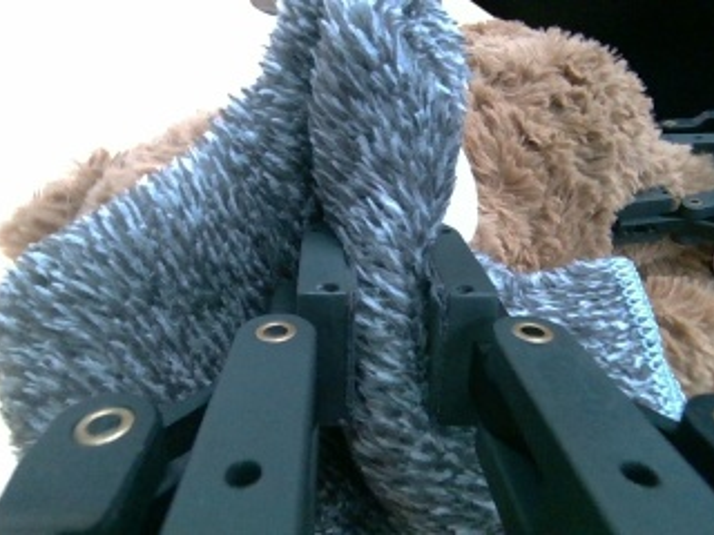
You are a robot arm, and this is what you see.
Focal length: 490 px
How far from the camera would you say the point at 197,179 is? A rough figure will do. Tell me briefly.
Looks like 112 mm.

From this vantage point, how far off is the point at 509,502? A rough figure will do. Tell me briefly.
Close to 67 mm.

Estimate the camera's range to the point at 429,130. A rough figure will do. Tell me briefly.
About 98 mm.

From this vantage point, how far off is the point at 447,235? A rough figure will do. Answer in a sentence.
I'd say 107 mm.

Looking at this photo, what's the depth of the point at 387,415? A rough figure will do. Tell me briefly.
Roughly 88 mm.

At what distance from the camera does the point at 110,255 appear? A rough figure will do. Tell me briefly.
Estimated at 104 mm.

